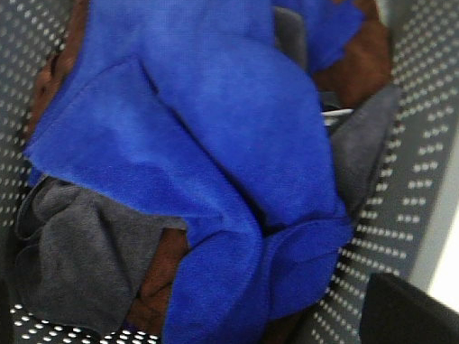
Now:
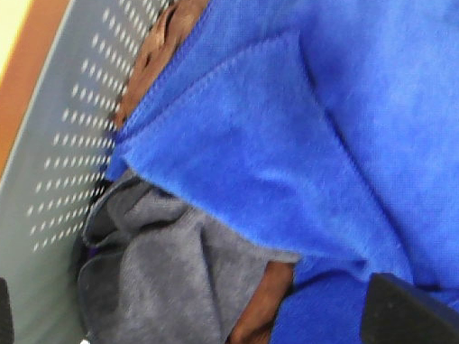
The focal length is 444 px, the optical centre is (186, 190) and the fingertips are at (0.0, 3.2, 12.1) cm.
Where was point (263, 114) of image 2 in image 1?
[122, 114]
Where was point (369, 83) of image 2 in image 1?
[185, 82]
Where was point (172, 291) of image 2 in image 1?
[82, 257]
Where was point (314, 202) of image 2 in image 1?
[172, 173]
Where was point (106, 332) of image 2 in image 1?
[33, 294]
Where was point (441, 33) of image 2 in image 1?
[232, 43]
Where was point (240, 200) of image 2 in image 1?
[119, 179]
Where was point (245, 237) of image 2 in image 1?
[130, 208]
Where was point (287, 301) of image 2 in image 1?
[183, 260]
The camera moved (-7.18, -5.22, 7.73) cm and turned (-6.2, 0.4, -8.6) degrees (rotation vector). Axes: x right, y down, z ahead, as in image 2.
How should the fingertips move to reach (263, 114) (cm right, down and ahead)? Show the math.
Same point in image 1: (122, 114)
Lens distortion: small
Without the rotation = (122, 114) rotated by (6.2, -0.4, 8.6) degrees = (133, 54)
Parallax in x = 133 - 263 = -130 px
Pixels from centre = 133 - 186 = -53 px
Depth = (focal length * move right - pixels from centre * move ahead) / parallax = (444 * (-7.18) - (-53) * 7.73) / (-130) = (-3187.92 - (-409.69)) / (-130) = -2778.23 / (-130) = 21.4 cm
Right of the camera = (x - centre x) * depth / focal length = (263 - 186) * 21.4 / 444 = 3.7 cm
Down from the camera = (y - centre y) * depth / focal length = (114 - 190) * 21.4 / 444 = -3.7 cm
Offset = (right, down, depth) - fingertips = (3.7, -3.7, 21.4) - (0.0, 3.2, 12.1) = (3.7, -6.9, 9.3) cm
Would closing now pinch that exact spot? no
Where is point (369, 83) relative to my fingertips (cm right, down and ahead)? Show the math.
Same point in image 1: (185, 82)
Lens distortion: small
Without the rotation = (185, 82) rotated by (6.2, -0.4, 8.6) degrees = (202, 31)
Parallax in x = 202 - 369 = -167 px
Pixels from centre = 202 - 186 = 16 px
Depth = (focal length * move right - pixels from centre * move ahead) / parallax = (444 * (-7.18) - 16 * 7.73) / (-167) = (-3187.92 - 123.68) / (-167) = -3311.6 / (-167) = 19.8 cm
Right of the camera = (x - centre x) * depth / focal length = (369 - 186) * 19.8 / 444 = 8.2 cm
Down from the camera = (y - centre y) * depth / focal length = (83 - 190) * 19.8 / 444 = -4.8 cm
Offset = (right, down, depth) - fingertips = (8.2, -4.8, 19.8) - (0.0, 3.2, 12.1) = (8.2, -8.0, 7.7) cm
Would closing now pinch that exact spot? no
